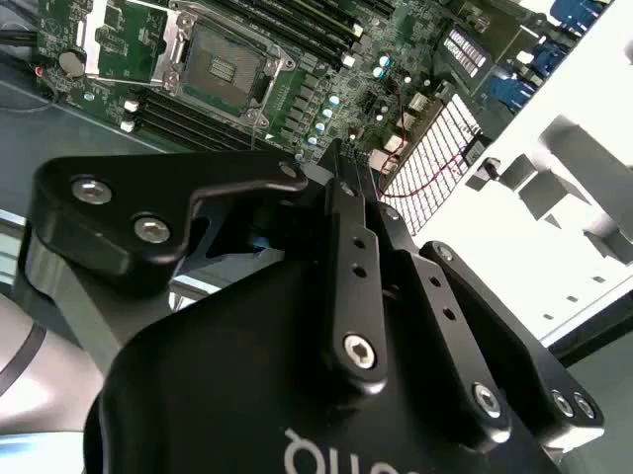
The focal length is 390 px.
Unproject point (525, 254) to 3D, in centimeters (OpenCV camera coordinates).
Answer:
(24.4, 2.2, 45.0)

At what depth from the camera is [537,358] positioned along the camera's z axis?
0.10m

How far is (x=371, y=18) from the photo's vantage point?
29.0 cm

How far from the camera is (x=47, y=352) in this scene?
0.40 m

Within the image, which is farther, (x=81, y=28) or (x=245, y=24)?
(x=245, y=24)

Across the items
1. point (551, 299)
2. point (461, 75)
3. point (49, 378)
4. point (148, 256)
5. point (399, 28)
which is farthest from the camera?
point (551, 299)

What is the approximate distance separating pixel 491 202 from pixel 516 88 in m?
0.23

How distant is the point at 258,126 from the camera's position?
34.8cm

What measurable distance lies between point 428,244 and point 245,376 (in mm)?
82

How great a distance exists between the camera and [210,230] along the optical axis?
10.0cm

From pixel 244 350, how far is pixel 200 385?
0.036 feet

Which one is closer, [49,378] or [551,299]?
[49,378]

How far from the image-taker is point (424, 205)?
23.8 cm

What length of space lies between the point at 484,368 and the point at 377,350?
0.03m

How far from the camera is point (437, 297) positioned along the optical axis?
0.09 meters

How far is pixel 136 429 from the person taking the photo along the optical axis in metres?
0.05

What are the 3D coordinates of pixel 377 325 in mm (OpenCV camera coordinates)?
(12, 17, 76)
